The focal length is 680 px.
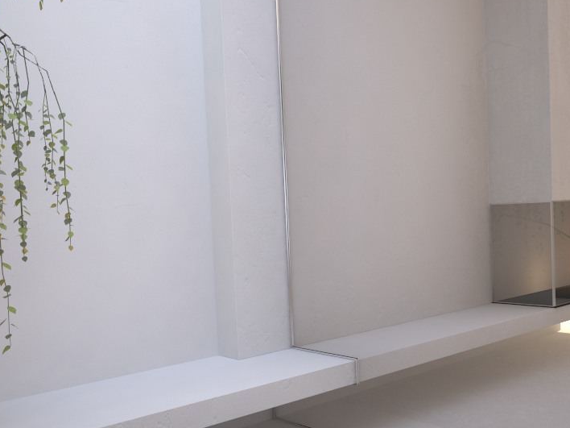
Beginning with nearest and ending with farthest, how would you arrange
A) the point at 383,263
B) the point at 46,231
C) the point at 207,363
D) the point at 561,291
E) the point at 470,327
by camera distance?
the point at 561,291
the point at 470,327
the point at 383,263
the point at 46,231
the point at 207,363

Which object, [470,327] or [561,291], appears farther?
[470,327]

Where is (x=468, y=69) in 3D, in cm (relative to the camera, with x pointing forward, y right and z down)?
(241, 65, -53)

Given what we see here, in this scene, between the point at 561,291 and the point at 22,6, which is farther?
the point at 22,6

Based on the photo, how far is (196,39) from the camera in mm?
3391

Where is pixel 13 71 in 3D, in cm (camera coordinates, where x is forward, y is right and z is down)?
(297, -103, -55)

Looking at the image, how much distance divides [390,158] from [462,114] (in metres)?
0.42

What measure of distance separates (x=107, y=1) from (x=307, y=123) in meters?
0.98

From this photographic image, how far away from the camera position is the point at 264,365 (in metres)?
3.08

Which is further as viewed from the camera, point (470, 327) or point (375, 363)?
point (375, 363)

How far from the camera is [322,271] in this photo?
10.4 feet

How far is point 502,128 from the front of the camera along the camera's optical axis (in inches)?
89.9

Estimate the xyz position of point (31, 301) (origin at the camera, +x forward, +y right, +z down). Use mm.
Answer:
(2977, -966, 354)

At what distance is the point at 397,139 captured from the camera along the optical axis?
2734 millimetres

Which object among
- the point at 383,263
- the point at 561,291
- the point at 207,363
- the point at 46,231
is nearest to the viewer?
the point at 561,291

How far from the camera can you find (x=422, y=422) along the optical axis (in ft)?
8.74

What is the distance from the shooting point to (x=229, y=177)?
326 centimetres

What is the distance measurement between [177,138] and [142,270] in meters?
0.62

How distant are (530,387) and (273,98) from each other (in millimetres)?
1885

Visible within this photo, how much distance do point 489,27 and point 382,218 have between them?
35.1 inches

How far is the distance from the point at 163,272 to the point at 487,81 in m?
1.72

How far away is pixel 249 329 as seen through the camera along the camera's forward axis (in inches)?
129

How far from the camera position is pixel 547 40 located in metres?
2.12
